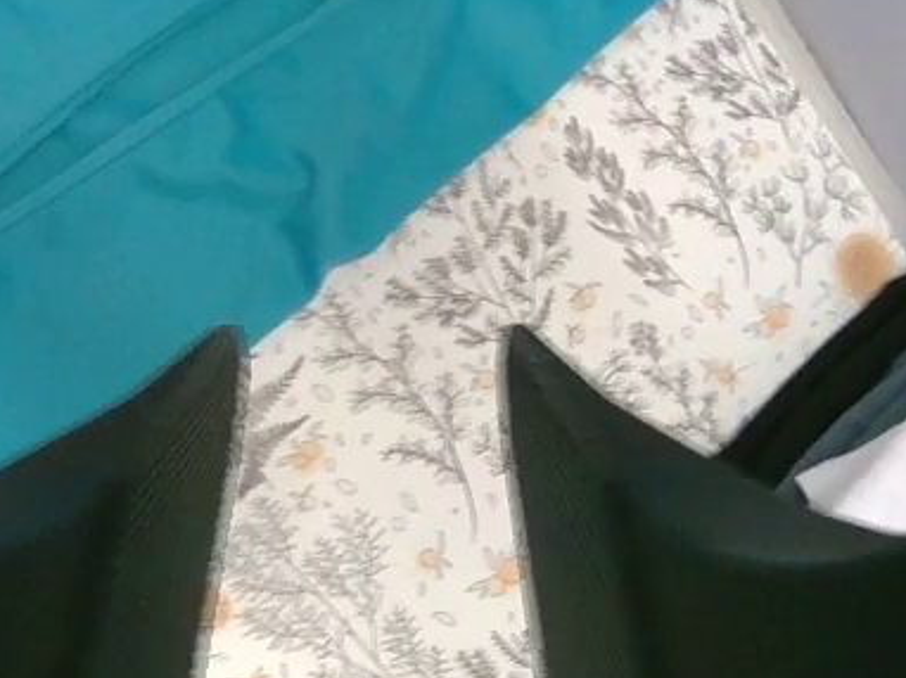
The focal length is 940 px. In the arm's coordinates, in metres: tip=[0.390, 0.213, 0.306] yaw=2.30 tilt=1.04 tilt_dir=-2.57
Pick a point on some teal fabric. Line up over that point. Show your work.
Teal fabric: pixel (105, 141)
Where the gripper would land: (209, 356)
Error right in the picture ≈ -0.049 m
Error up in the picture ≈ 0.096 m
Picture right, in the arm's axes = (cos(yaw), sin(yaw)) = (cos(2.30), sin(2.30)) = (-0.666, 0.746)
Picture up, in the arm's axes = (-sin(yaw), cos(yaw)) = (-0.746, -0.666)
Move = error right · picture right + error up · picture up = -0.049 · (-0.666, 0.746) + 0.096 · (-0.746, -0.666) = (-0.039, -0.100) m
Target = tip + move = (0.390, 0.213) + (-0.039, -0.100) = (0.351, 0.113) m
Length of the move = √((-0.039)² + (-0.100)²) = 0.107 m
Already lined up (within 0.02 m)? 0.107 ≥ 0.02, so no
